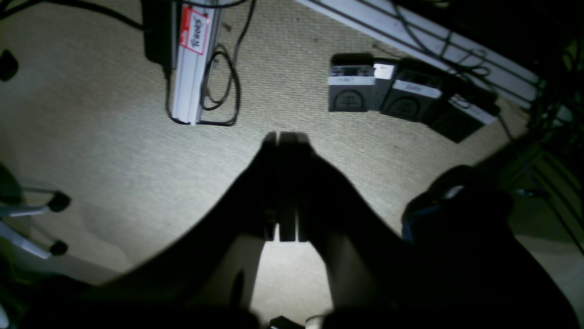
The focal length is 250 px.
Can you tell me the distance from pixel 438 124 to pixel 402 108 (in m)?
0.091

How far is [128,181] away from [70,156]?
190 mm

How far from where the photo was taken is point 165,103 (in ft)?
2.121

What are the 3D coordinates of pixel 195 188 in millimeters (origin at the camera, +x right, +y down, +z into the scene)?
(-317, 79, 820)

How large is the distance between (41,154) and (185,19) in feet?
2.447

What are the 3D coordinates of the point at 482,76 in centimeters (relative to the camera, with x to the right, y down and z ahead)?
(35.4, -16.5, 46.3)

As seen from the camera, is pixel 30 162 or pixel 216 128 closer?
pixel 216 128

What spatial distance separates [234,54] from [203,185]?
1.422ft

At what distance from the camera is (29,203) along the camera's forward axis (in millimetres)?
983

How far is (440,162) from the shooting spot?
654 mm

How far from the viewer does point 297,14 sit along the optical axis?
1.606ft

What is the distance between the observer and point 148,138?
0.719 m

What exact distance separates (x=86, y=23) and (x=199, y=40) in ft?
0.940

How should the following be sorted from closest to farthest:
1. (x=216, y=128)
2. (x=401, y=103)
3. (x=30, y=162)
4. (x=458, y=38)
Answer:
(x=458, y=38) < (x=401, y=103) < (x=216, y=128) < (x=30, y=162)

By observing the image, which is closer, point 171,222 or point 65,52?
point 65,52

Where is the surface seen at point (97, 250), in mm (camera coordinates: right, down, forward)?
(-901, 397, 1147)

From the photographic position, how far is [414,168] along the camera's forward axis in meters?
0.675

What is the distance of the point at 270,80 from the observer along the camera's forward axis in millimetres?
574

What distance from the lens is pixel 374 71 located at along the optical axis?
20.17 inches

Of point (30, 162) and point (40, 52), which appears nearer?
point (40, 52)

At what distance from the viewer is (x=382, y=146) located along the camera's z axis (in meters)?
0.646

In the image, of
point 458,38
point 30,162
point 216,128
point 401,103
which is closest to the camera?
point 458,38

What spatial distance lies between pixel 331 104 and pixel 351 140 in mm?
121
